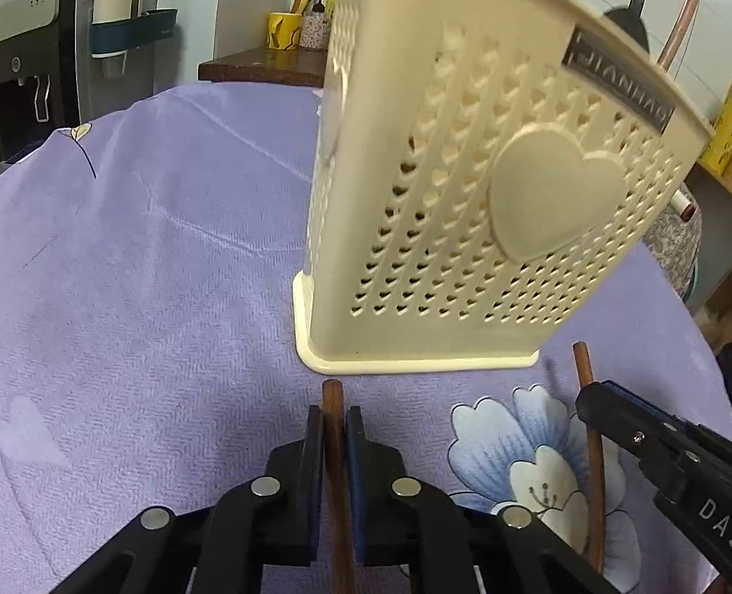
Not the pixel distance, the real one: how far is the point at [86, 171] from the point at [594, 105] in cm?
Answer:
31.5
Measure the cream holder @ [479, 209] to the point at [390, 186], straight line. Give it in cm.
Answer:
2.9
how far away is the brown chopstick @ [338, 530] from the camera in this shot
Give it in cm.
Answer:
9.9
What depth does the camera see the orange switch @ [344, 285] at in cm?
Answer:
Not visible.
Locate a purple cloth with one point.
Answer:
[98, 297]
